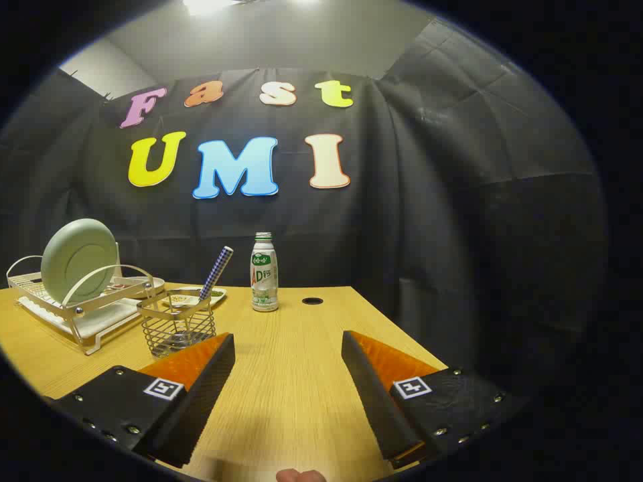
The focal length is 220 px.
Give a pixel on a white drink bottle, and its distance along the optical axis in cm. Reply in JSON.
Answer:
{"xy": [264, 273], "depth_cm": 45.5}

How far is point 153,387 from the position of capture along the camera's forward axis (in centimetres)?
4.8

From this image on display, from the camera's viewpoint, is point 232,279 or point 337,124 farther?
point 337,124

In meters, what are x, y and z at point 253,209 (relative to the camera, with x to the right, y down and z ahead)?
(-0.260, -0.140, 0.812)

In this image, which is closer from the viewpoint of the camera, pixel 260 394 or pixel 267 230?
pixel 260 394

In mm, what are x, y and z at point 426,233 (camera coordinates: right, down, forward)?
(397, -33, 757)

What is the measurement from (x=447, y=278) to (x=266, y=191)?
0.768 metres

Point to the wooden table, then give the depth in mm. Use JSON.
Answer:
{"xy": [287, 388], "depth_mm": 176}

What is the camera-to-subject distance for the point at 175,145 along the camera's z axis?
74.4cm

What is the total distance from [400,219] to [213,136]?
2.965 feet

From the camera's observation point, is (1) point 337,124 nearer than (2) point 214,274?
No

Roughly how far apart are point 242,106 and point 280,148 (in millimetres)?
354

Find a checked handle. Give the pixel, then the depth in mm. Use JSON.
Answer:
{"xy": [214, 272], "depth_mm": 255}

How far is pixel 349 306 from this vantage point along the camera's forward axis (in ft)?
1.583

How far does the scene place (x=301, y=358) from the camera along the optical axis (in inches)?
9.73

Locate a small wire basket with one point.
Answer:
(179, 329)

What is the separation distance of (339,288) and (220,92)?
121.8cm

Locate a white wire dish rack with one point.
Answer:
(82, 309)

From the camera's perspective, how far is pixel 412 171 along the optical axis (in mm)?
818

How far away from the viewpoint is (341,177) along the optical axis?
0.873 metres

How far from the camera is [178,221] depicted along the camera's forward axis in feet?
2.451

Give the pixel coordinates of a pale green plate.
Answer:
[79,260]

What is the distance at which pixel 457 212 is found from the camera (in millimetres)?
657
